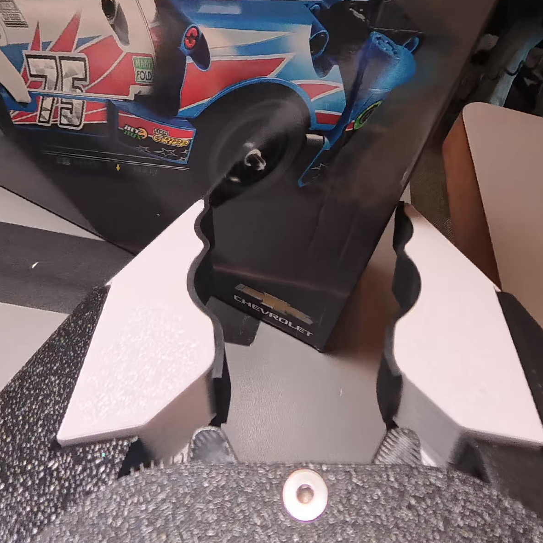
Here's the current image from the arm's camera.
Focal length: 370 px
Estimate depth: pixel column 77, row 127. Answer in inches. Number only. 6
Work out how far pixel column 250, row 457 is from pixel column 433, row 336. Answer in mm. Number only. 125
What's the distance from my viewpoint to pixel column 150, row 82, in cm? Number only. 12
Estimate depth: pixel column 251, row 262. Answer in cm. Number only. 17
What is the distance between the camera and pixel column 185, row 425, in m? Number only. 0.07
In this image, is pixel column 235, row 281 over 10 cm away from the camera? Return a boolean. true
